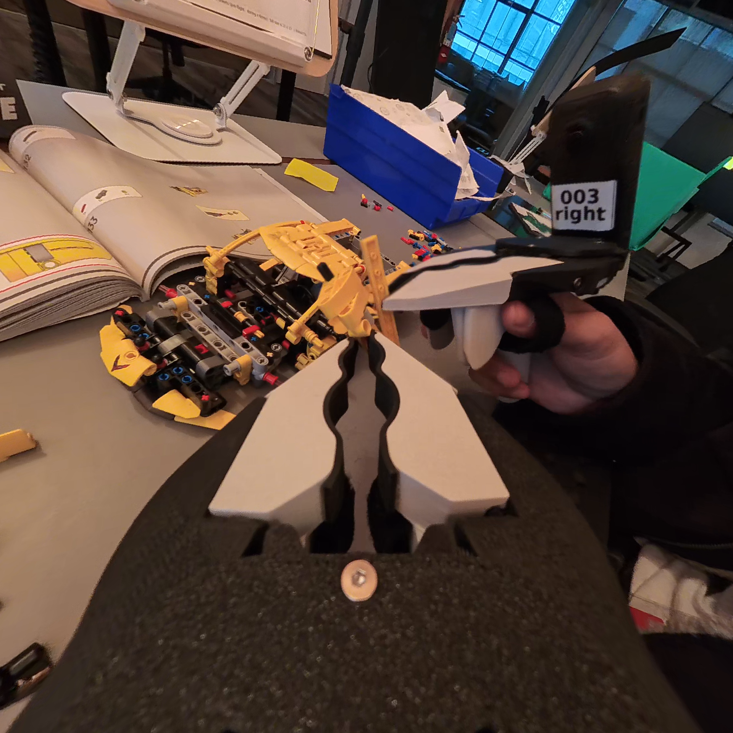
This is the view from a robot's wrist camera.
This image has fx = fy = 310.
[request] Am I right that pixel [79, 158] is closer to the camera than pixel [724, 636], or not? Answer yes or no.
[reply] No
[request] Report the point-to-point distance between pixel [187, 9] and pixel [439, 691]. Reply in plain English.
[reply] Approximately 46.6 cm.
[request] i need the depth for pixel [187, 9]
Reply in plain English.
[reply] Around 27.7 cm.
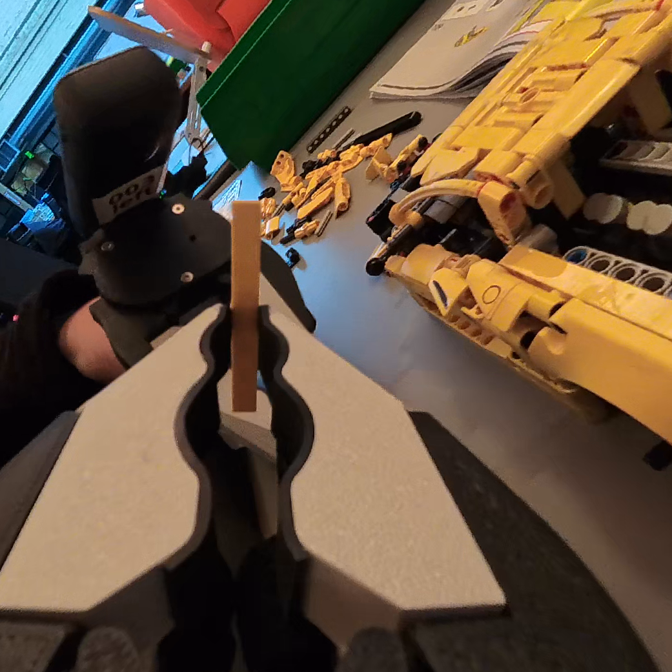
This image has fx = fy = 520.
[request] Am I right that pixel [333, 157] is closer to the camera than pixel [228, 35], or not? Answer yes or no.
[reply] Yes
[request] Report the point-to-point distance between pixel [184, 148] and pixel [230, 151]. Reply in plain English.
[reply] Approximately 72.1 cm.
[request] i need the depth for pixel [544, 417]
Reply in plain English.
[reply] Around 18.5 cm.
